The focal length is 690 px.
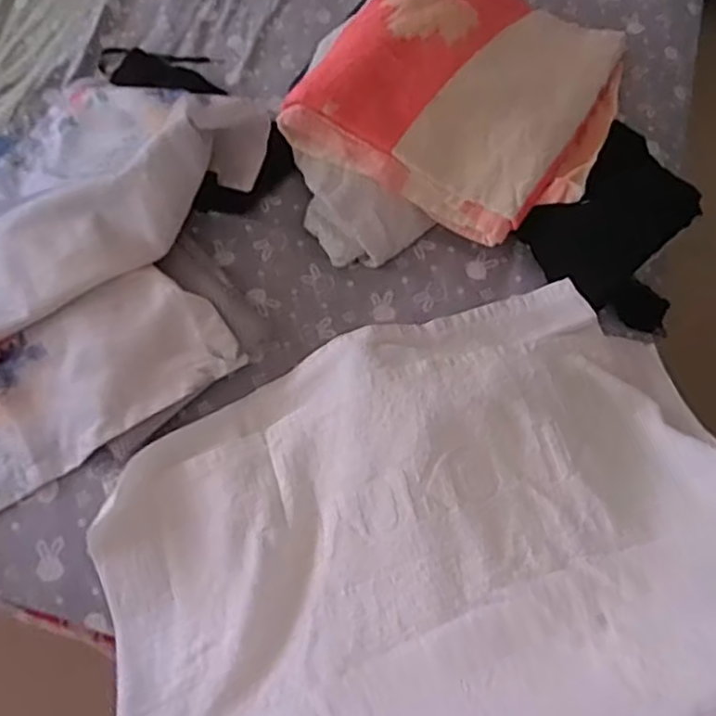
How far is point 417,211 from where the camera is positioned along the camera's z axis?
907 mm

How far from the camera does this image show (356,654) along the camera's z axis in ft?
2.351

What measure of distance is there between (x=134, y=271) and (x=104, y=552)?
12.66 inches

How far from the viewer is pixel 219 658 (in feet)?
2.439

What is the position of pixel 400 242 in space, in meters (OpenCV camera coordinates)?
(0.059, -0.159, 0.921)

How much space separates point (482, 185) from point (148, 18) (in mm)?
665

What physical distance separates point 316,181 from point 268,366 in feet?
0.826

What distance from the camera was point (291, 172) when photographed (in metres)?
0.955

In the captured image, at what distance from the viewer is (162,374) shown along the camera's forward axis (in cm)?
83.7

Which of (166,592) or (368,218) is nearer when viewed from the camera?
(166,592)

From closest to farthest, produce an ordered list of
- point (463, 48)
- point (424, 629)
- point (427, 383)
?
point (424, 629) → point (427, 383) → point (463, 48)

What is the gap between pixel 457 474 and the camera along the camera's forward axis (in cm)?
76.1

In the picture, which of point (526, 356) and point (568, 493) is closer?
point (568, 493)

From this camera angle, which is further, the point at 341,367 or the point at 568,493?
the point at 341,367

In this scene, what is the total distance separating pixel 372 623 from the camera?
726 millimetres

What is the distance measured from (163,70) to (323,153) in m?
0.329

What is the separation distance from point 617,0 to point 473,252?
23.13 inches

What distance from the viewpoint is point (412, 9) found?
2.950 ft

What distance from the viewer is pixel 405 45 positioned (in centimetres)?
87.6

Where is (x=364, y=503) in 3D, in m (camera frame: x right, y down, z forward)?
(0.011, 0.152, 0.771)

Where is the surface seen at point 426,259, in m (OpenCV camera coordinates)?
(0.095, -0.138, 0.935)

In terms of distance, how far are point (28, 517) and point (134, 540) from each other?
0.421ft

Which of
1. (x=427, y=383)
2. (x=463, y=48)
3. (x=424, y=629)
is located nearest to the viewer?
(x=424, y=629)
